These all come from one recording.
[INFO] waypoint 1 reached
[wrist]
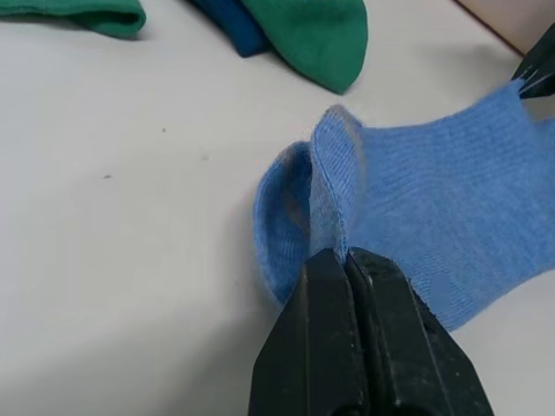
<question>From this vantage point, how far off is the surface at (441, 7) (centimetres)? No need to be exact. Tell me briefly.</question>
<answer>About 35 cm from the camera.</answer>
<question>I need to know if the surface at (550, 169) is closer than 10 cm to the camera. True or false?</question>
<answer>False</answer>
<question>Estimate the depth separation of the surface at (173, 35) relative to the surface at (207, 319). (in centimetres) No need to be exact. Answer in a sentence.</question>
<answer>Depth difference is 8 cm.</answer>
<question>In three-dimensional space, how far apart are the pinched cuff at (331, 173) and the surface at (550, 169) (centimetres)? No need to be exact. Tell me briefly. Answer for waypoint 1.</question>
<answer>Close to 14 cm.</answer>
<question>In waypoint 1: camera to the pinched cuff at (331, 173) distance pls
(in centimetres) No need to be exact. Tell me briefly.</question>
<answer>Close to 11 cm.</answer>
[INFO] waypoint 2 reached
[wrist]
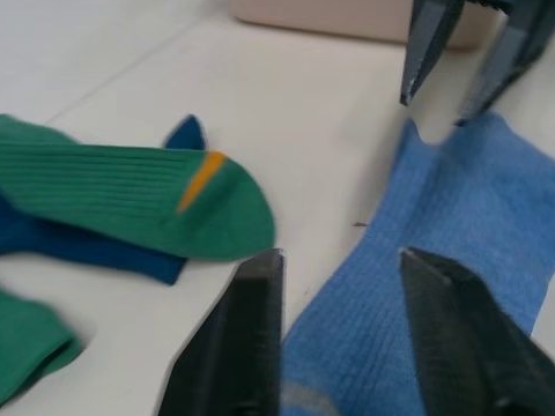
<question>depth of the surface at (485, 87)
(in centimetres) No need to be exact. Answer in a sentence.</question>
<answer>It's about 16 cm away.</answer>
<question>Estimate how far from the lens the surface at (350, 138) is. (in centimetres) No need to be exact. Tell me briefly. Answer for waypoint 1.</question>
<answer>About 13 cm.</answer>
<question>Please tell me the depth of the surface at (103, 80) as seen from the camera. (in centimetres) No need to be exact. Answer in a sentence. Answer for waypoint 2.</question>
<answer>That's 36 cm.</answer>
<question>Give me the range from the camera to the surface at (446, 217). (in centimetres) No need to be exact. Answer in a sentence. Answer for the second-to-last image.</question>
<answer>It's 16 cm away.</answer>
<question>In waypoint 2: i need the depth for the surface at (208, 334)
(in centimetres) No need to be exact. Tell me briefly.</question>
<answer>Somewhere near 7 cm.</answer>
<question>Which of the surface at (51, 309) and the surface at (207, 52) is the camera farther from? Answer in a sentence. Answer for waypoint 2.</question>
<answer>It would be the surface at (207, 52).</answer>
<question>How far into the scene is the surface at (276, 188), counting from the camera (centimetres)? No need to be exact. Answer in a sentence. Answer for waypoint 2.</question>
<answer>Its depth is about 25 cm.</answer>
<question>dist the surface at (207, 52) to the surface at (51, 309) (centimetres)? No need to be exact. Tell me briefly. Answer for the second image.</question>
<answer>About 25 cm.</answer>
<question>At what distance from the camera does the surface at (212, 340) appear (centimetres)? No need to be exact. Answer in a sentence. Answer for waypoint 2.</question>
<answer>It's roughly 7 cm from the lens.</answer>
